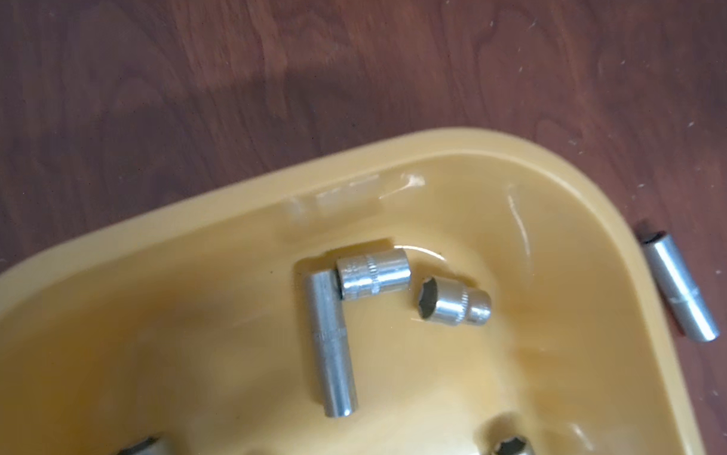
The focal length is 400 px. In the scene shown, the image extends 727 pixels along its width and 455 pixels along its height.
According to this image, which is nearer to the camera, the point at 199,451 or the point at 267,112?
the point at 199,451

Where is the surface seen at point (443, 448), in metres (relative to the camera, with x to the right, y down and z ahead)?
(0.030, 0.078, 0.143)

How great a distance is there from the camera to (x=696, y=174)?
17.5cm

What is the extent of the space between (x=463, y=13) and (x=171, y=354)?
16.2 centimetres

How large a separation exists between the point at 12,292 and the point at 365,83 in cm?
12.2

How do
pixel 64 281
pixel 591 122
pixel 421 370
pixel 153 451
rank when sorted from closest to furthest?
pixel 64 281
pixel 153 451
pixel 421 370
pixel 591 122

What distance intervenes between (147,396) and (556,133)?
0.18m

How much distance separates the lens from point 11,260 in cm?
13.3

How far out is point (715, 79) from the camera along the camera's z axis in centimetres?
18.1

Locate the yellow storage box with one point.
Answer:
[184,205]

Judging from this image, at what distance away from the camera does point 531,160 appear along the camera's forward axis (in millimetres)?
94

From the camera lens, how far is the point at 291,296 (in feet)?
0.46

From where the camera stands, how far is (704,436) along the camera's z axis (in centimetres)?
16.2

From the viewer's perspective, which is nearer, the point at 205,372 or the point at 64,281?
the point at 64,281

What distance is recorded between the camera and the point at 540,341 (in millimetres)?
137

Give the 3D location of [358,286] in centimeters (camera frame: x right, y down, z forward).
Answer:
(-0.1, 2.0, 13.7)

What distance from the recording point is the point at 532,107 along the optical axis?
0.549 feet

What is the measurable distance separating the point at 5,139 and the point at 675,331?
262 mm
